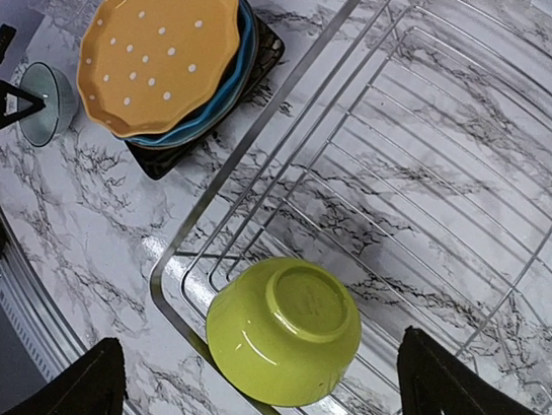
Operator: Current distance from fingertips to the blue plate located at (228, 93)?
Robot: roughly 25.3 centimeters
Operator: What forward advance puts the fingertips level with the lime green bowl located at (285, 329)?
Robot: roughly 7.0 centimeters
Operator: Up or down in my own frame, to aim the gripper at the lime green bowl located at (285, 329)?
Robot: down
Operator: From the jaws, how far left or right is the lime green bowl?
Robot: right: 1.5 centimeters
